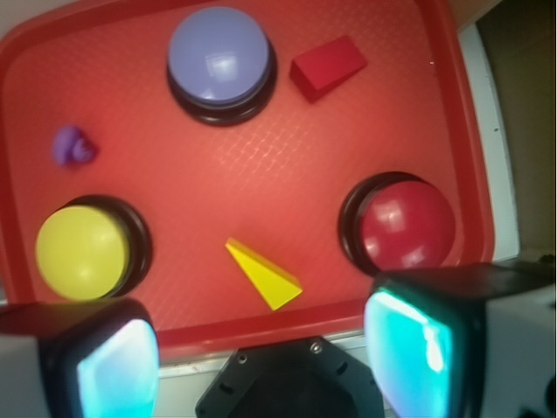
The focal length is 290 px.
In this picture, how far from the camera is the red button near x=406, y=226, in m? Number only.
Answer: 0.202
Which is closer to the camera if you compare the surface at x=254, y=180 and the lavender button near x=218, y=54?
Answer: lavender button near x=218, y=54
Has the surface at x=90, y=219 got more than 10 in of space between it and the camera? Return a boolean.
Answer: false
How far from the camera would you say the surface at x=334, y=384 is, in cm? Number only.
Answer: 22.6
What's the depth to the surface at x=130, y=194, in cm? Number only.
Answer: 23.6
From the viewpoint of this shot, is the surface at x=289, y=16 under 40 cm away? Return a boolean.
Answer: true
